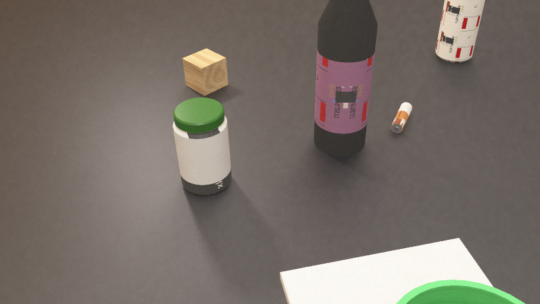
In the depth comparison of the cube located at column 205, row 71 and the jar located at column 202, row 145, the closer one is the jar.
In the depth comparison of the battery located at column 401, row 117 and the spot at pixel column 385, row 18, the closer one is the battery located at column 401, row 117.
In the depth comparison of the spot at pixel column 217, row 97 and the spot at pixel column 481, row 33, the closer one is the spot at pixel column 217, row 97.
In the depth comparison of the spot at pixel column 229, row 120 and the spot at pixel column 351, row 6, the closer one is the spot at pixel column 351, row 6.
In the depth comparison of the spot at pixel column 393, row 124 and the spot at pixel column 465, row 30, the closer one is the spot at pixel column 393, row 124.
